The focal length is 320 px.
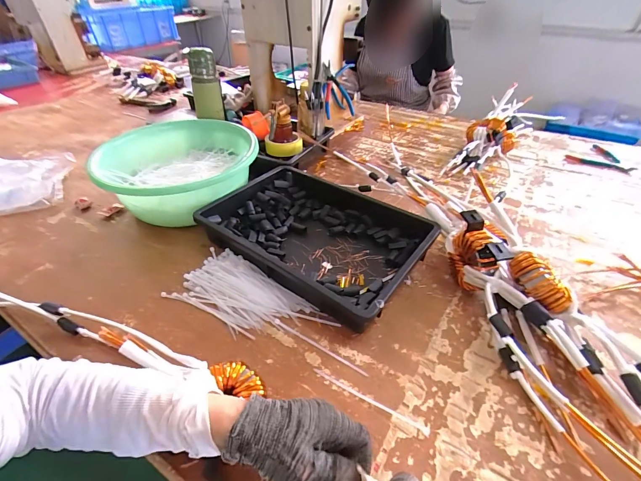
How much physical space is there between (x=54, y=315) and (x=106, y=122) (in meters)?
0.85

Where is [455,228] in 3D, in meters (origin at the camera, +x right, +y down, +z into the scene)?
(0.221, -0.019, 0.527)

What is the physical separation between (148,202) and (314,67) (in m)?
0.57

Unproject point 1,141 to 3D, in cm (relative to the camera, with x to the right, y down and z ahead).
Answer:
(-93.0, -28.7, 93.5)

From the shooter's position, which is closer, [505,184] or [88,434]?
[88,434]

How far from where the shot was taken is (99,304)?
0.49 m

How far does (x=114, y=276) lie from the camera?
536mm

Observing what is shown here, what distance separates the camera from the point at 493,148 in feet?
2.74

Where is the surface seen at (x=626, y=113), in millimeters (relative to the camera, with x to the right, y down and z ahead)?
(1886, -783, 1982)

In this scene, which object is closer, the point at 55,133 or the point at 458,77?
the point at 55,133

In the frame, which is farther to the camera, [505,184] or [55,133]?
[55,133]

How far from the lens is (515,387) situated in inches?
15.45

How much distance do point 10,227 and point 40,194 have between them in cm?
9.2

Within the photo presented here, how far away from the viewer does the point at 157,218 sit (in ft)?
1.99

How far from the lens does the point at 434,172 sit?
805 mm

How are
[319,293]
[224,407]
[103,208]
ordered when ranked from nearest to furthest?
[224,407] < [319,293] < [103,208]

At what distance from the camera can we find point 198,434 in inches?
10.55

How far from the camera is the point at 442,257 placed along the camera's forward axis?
579 millimetres

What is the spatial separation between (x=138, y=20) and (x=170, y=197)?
6.873 feet

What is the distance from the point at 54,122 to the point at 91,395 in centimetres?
111.1

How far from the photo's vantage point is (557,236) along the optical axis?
0.62 metres

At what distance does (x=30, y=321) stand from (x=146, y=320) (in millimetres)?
166

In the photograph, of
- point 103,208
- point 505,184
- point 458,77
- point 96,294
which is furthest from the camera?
point 458,77
